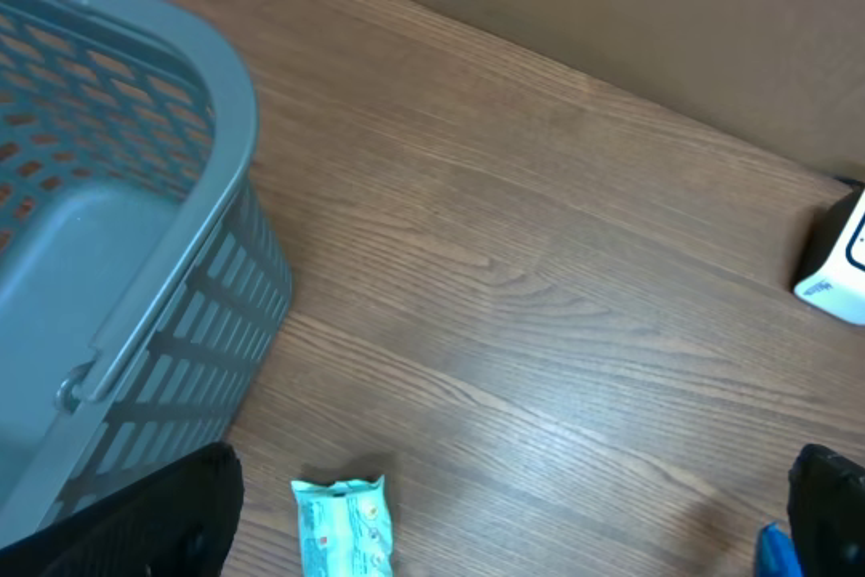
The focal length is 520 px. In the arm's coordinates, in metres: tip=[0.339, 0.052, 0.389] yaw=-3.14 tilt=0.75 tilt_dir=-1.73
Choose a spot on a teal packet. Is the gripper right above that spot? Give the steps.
Teal packet: at (343, 512)
Spot straight below the gripper: (444, 447)
Gap right in the picture ≈ -0.078 m
Gap up in the picture ≈ -0.050 m
Picture right, in the arm's axes = (cos(yaw), sin(yaw)) = (cos(-3.14), sin(-3.14)) = (-1.000, -0.002)
Picture up, in the arm's axes = (-sin(yaw), cos(yaw)) = (0.002, -1.000)
Move = gap right · picture right + gap up · picture up = -0.078 · (-1.000, -0.002) + (-0.050) · (0.002, -1.000) = (0.078, 0.050) m
New position = tip + move = (0.339, 0.052) + (0.078, 0.050) = (0.417, 0.102) m
Length of the move = √(0.078² + 0.050²) = 0.093 m
Lined up (within 0.02 m)? 0.093 ≥ 0.02, so no
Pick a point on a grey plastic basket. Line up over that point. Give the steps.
Grey plastic basket: at (144, 282)
Spot straight below the gripper: (444, 447)
Gap right in the picture ≈ -0.135 m
Gap up in the picture ≈ 0.067 m
Picture right, in the arm's axes = (cos(yaw), sin(yaw)) = (cos(-3.14), sin(-3.14)) = (-1.000, -0.002)
Picture up, in the arm's axes = (-sin(yaw), cos(yaw)) = (0.002, -1.000)
Move = gap right · picture right + gap up · picture up = -0.135 · (-1.000, -0.002) + 0.067 · (0.002, -1.000) = (0.135, -0.067) m
New position = tip + move = (0.339, 0.052) + (0.135, -0.067) = (0.474, -0.015) m
Length of the move = √(0.135² + (-0.067)²) = 0.151 m
Lined up before moving (within 0.02 m)? 0.151 ≥ 0.02, so no
